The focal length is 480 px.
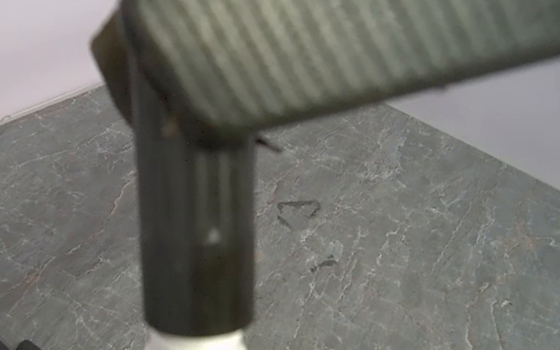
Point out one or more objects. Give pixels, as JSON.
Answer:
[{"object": "black pen cap", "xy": [193, 234]}]

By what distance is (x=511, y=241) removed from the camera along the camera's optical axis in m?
0.483

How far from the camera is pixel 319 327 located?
0.367m

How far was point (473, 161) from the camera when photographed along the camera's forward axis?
0.576 m

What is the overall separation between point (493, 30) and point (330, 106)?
0.048 feet

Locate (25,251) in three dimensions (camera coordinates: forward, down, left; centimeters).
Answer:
(36.5, 5.8, 21.1)

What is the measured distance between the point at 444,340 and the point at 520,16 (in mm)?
370

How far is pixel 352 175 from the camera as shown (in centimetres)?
52.0

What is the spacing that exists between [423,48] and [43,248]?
15.37 inches

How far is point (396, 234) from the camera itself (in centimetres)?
46.2

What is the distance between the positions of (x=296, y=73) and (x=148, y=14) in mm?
14

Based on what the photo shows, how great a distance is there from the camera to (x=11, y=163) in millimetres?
443

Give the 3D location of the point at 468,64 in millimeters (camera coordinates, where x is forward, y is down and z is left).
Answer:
(48, -9, -16)

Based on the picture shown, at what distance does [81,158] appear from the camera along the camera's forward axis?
1.531 feet

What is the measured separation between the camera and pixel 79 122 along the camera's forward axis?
1.678 feet
